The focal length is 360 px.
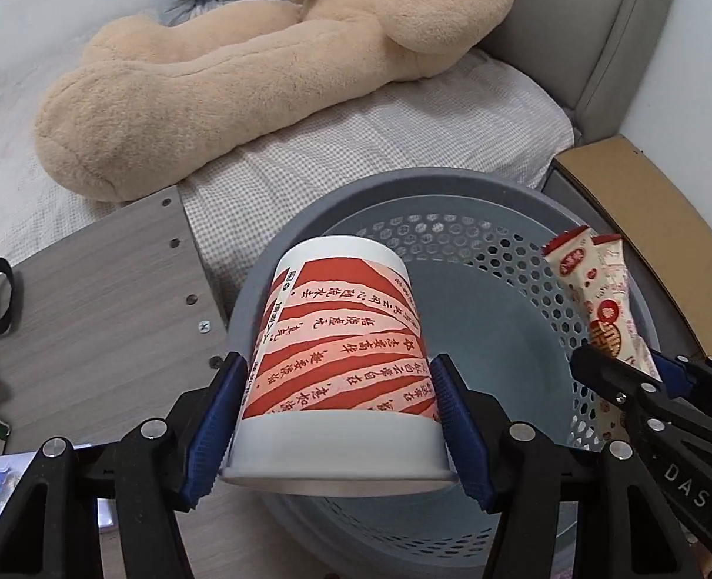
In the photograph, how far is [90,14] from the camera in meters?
0.843

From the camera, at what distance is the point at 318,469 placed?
0.071m

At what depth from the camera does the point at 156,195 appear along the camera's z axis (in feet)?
0.836

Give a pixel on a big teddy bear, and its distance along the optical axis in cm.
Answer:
(279,39), 39.8 cm

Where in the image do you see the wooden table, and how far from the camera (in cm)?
[103,298], 20.4 cm

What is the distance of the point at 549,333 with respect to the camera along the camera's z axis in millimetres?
279

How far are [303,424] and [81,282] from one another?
0.753ft

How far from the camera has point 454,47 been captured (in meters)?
0.399

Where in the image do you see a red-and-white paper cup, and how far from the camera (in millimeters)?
(338, 344), 94 millimeters

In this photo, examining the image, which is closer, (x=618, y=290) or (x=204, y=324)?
(x=618, y=290)

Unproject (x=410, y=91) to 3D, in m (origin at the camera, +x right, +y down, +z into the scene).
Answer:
(0.097, -0.338, 0.549)

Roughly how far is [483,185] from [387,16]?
30.8 centimetres

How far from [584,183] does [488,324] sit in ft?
1.337

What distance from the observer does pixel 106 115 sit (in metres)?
0.253

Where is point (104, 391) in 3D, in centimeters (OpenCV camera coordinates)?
(-14.8, 6.3, 17.2)

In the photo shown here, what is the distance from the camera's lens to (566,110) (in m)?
0.622

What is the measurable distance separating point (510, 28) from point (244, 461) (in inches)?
35.07

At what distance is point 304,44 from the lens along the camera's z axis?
0.405 m

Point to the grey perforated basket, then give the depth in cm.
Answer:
(463, 192), 24.8 cm

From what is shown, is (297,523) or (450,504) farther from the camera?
(450,504)
